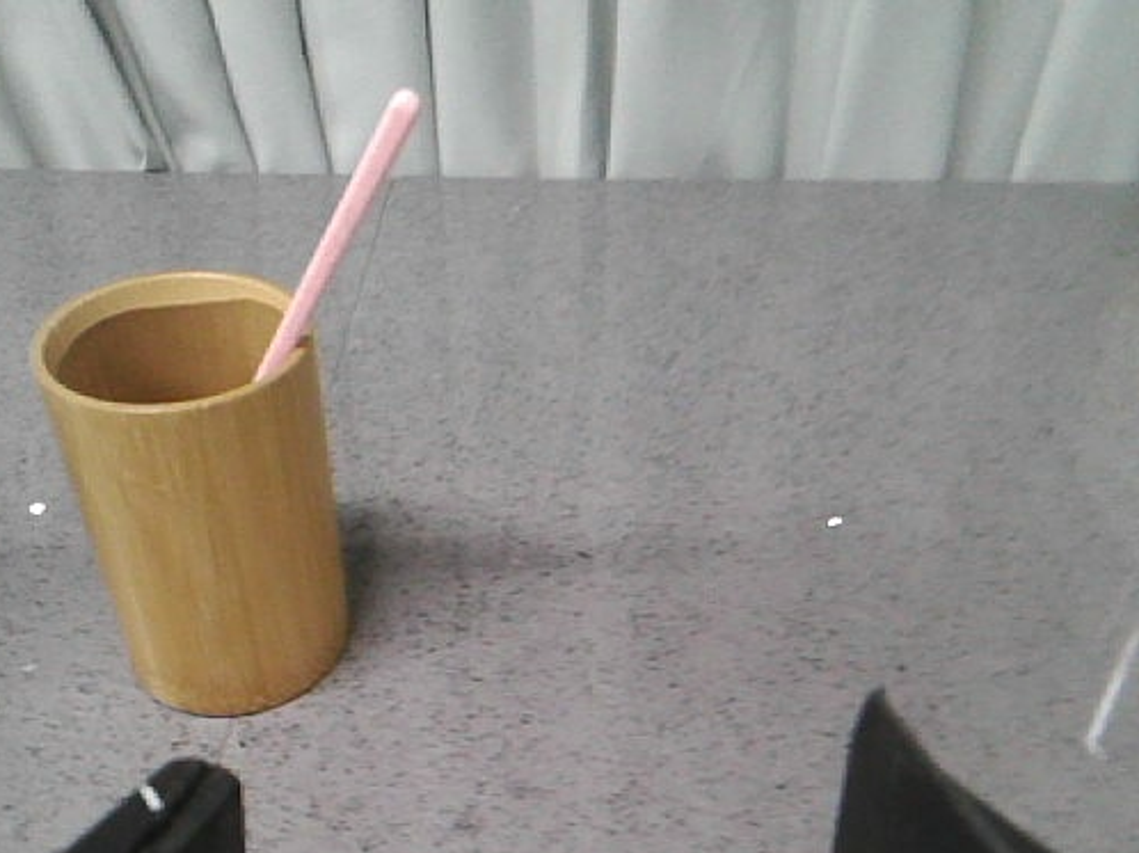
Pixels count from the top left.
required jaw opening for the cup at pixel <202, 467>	7.6 centimeters
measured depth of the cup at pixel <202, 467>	32.5 centimeters
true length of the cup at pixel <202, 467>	15.0 centimeters
